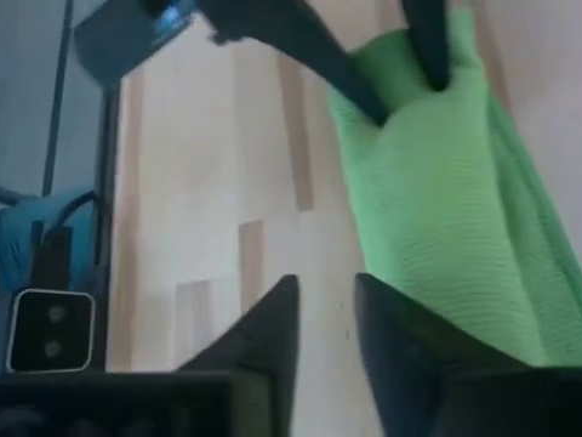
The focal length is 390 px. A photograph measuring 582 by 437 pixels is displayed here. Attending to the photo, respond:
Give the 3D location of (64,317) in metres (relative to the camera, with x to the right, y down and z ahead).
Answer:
(-0.124, 0.054, 0.212)

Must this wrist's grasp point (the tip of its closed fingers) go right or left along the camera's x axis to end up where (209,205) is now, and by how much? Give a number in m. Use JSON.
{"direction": "left", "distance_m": 0.056}

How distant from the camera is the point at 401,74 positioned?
0.15m

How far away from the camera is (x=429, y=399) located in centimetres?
6.3

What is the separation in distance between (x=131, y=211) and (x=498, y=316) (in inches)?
8.37

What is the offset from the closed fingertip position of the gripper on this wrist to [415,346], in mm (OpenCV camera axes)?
(12, 3, -42)

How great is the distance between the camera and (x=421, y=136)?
0.477ft

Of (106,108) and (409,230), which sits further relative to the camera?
(106,108)

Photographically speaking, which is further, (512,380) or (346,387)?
(346,387)

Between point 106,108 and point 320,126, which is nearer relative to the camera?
point 320,126

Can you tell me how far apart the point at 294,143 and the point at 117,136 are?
5.64 inches

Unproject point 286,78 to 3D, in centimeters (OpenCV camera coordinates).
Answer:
(-0.2, -7.8, 21.9)

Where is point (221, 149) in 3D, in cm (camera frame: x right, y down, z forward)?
(-4.1, -4.0, 22.8)

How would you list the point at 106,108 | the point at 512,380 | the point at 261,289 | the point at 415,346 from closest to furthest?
the point at 512,380 < the point at 415,346 < the point at 261,289 < the point at 106,108

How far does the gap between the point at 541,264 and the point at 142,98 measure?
25.5 cm

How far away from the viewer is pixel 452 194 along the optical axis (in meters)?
0.14

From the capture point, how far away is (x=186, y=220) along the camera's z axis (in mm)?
227

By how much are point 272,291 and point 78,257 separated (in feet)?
0.65

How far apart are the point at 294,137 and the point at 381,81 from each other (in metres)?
0.07

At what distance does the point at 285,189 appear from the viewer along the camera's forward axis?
0.663 ft

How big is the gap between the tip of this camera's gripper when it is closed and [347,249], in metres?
0.07

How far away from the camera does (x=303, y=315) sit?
181 millimetres

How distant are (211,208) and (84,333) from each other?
0.334ft

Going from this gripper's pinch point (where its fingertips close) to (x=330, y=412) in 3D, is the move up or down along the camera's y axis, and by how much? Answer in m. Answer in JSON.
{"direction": "down", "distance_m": 0.063}

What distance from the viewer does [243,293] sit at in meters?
0.20

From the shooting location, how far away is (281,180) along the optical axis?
20.4cm

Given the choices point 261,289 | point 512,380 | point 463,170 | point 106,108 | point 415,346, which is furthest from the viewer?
point 106,108
